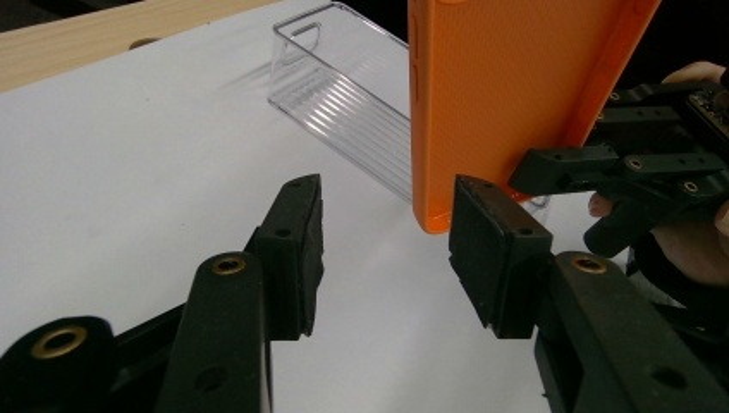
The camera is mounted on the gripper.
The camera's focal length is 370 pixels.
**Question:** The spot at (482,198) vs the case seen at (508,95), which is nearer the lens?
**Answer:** the spot at (482,198)

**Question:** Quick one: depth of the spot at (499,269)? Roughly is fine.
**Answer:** 8 cm

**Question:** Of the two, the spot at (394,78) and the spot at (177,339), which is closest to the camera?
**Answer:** the spot at (177,339)

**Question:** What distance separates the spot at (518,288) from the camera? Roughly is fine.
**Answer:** 8 cm

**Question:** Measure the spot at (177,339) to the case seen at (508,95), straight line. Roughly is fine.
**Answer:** 13 cm

